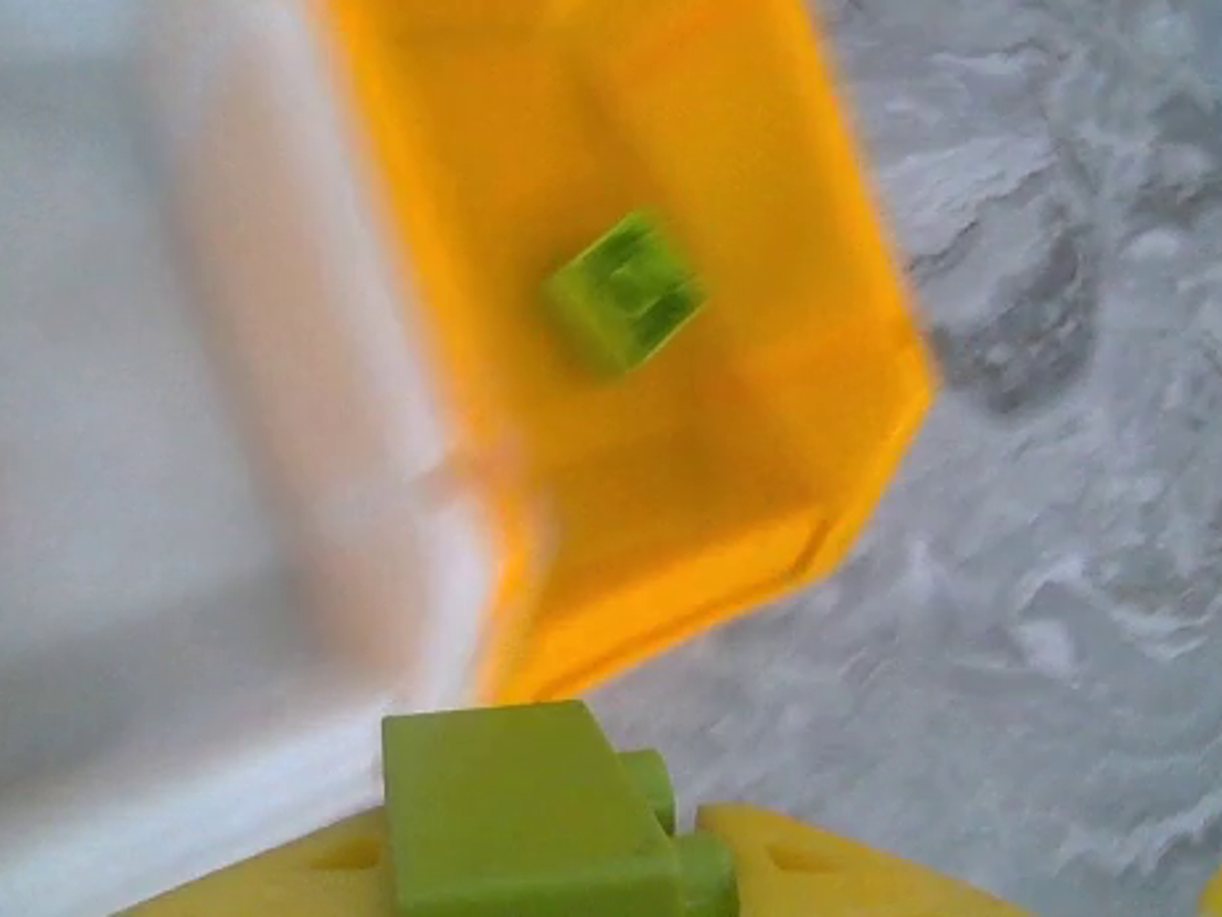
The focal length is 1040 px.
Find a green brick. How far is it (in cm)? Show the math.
Pixel: (626, 292)
Edges: (573, 337), (680, 254)
Size in pixels = sqrt((680 - 573)^2 + (337 - 254)^2) = 135 px
Real size: about 3.6 cm
Depth = focal length * real size / size in pixels = 1040 * 3.6 / 135 = 27.7 cm
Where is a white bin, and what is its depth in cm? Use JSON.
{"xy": [14, 80], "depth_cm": 21.7}
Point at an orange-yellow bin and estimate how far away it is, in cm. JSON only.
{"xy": [568, 19], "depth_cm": 28.3}
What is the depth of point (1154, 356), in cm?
42.9
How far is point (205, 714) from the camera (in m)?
0.221
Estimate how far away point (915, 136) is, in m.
0.372
